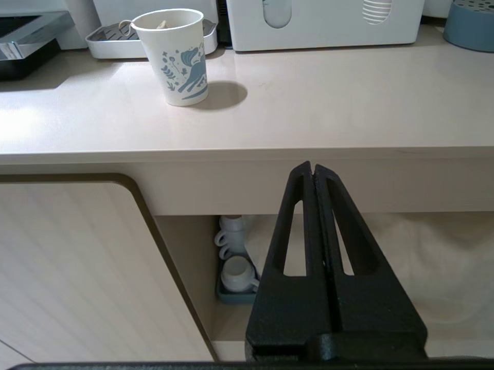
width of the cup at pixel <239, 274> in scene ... 7.6 cm
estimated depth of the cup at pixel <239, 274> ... 70.7 cm
